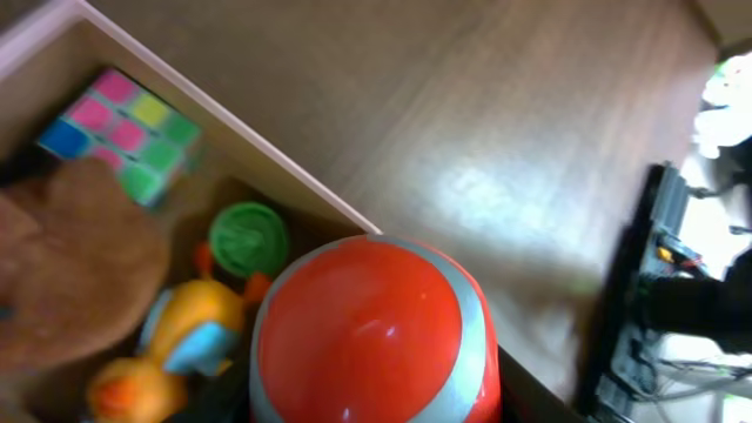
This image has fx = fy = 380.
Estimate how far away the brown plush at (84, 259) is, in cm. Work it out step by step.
True size ≈ 9.8 cm
Edge pixels: (84, 160), (84, 355)
Apparent size = 355 − 160 = 195 px
Distance from the camera = focal length × true size / apparent size = 380 × 9.8 / 195 = 19.1 cm
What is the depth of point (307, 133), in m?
0.315
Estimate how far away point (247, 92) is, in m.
0.299
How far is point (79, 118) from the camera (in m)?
0.198
